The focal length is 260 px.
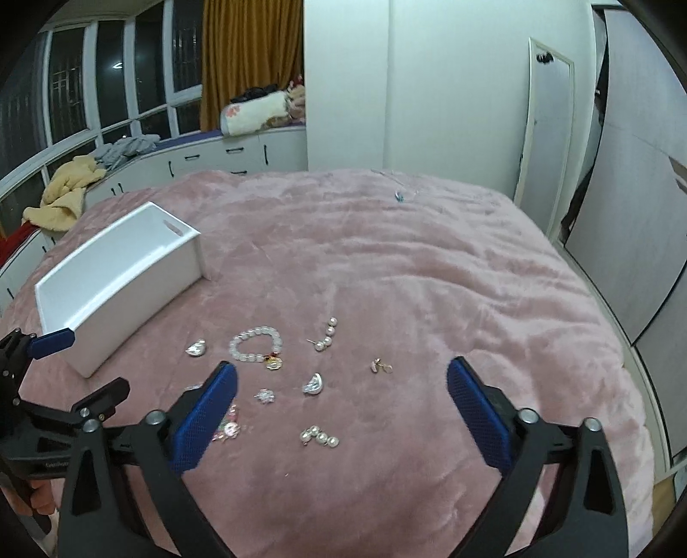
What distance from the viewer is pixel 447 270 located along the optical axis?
1.389 feet

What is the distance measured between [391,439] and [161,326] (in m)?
0.35

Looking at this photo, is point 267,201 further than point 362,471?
Yes

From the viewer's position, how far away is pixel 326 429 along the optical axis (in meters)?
0.25

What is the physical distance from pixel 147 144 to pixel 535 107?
265.4 centimetres

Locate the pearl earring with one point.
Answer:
[320,437]

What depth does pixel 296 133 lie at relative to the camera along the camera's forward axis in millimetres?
1407

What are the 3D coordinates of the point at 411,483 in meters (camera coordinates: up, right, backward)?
(-0.193, 0.066, -0.197)

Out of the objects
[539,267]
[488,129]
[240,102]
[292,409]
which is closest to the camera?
[292,409]

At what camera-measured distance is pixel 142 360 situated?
0.910ft

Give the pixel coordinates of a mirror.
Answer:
(545, 129)

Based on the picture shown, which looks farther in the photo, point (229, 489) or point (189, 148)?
point (189, 148)

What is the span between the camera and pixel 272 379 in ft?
0.96

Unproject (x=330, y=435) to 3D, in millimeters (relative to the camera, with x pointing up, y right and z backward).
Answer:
(-156, -13, -243)

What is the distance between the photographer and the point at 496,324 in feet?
1.06

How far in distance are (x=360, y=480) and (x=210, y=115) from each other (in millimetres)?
2487

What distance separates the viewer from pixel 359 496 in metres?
0.19

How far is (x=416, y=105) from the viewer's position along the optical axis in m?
1.04

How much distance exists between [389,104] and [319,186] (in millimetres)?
758
